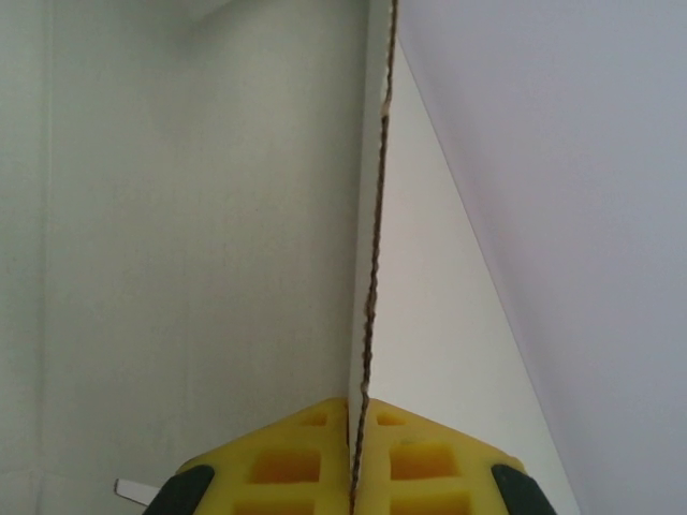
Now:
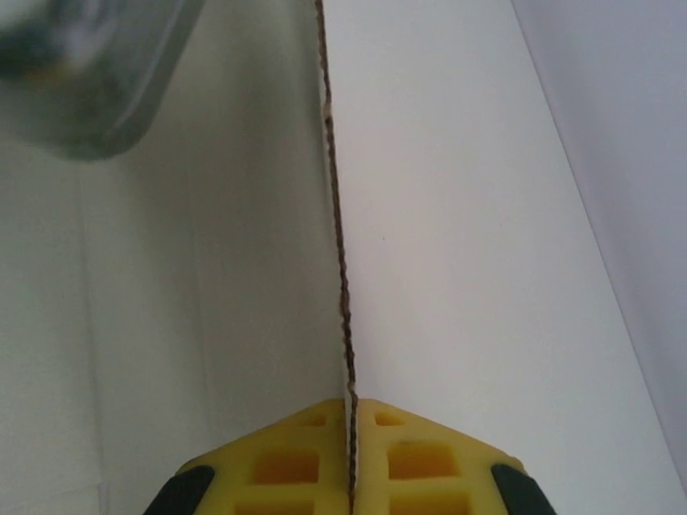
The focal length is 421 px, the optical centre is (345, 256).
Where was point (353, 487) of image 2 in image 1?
on the gripper
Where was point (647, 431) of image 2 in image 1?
[543, 448]
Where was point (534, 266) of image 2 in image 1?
[446, 313]
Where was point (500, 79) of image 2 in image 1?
[407, 144]
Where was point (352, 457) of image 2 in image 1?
on the gripper
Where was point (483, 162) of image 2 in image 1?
[399, 221]
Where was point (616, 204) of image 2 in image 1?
[503, 248]
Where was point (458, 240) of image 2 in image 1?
[384, 297]
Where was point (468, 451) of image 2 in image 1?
on the gripper
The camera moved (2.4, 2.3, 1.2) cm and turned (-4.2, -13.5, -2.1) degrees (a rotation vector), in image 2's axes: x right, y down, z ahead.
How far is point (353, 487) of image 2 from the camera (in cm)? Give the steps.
Match in image 1: it moves with the camera, so can't triangulate
Depth by eye ≈ 5.9 cm
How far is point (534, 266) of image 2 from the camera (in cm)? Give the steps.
Match in image 1: (446, 313)
Lens distortion: small
Without the rotation = (446, 313) rotated by (4.2, 13.5, 2.1) degrees = (556, 291)
Disparity in y = 291 − 266 = 25 px
Pixels from centre = 291 − 256 = 35 px
Depth = (focal length × move down − pixels from centre × move ahead) ÷ disparity = (421 × 2.3 − 35 × 1.2) ÷ 25 = (968.3 − 42) ÷ 25 = 926.3 ÷ 25 = 37.1 cm
